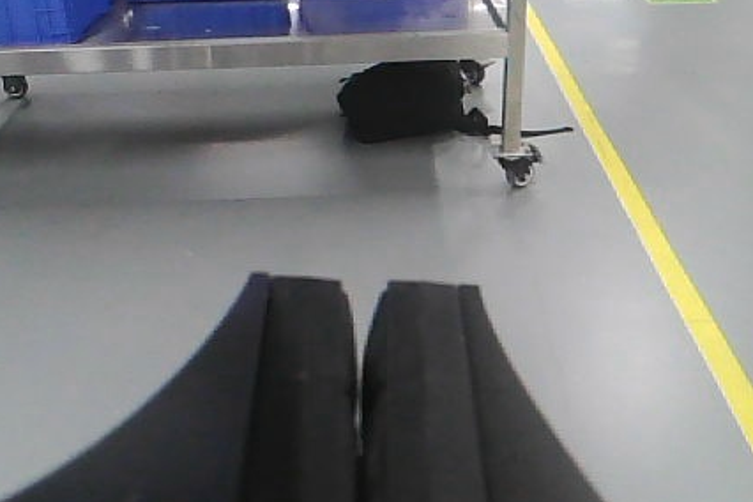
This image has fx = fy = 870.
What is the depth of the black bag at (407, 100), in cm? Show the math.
Real size: about 33.0 cm
Endpoints: (338, 105), (465, 96)
Size in pixels = sqrt((465 - 338)^2 + (105 - 96)^2) = 127 px
Distance from the camera = focal length * real size / size in pixels = 870 * 33.0 / 127 = 226.1 cm
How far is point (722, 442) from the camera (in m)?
1.30
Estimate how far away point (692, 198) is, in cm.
196.2
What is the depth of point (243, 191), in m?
2.05
